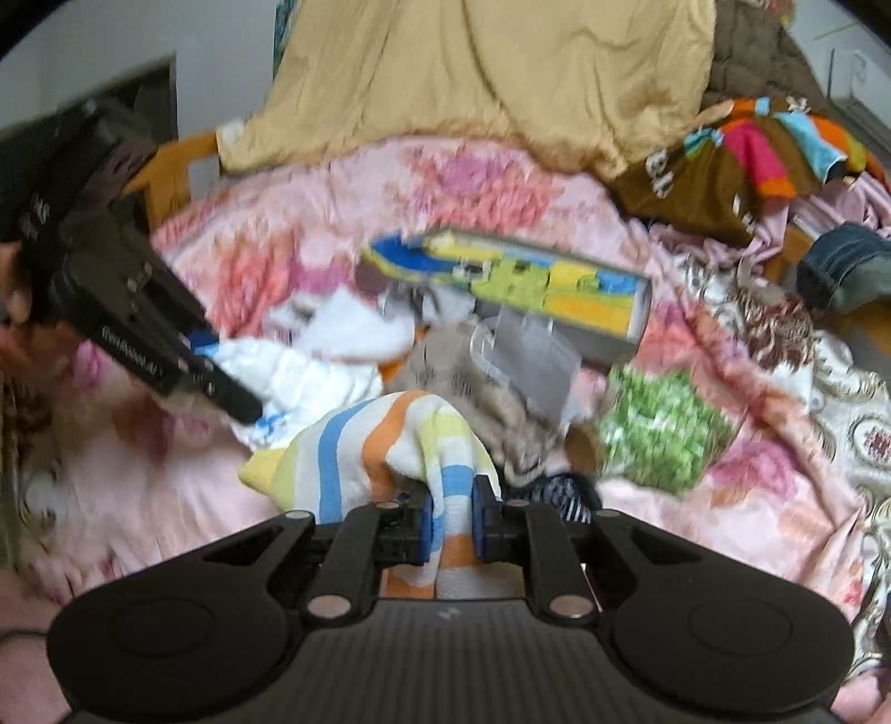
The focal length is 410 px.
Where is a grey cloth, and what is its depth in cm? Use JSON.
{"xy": [440, 365], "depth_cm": 32.3}
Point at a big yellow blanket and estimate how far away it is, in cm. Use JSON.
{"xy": [595, 84], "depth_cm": 80.7}
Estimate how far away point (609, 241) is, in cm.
66.6
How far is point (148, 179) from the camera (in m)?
0.51
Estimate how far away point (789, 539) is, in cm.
23.2
